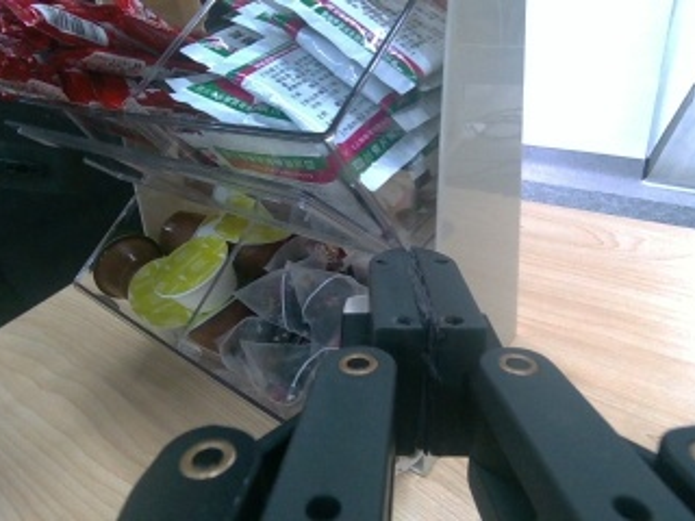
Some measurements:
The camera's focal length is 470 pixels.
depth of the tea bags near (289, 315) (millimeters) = 289
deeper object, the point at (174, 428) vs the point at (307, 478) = point at (174, 428)
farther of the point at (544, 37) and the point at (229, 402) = point at (544, 37)
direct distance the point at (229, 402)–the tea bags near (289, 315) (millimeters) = 91
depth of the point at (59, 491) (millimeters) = 300
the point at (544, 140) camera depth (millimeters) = 1754
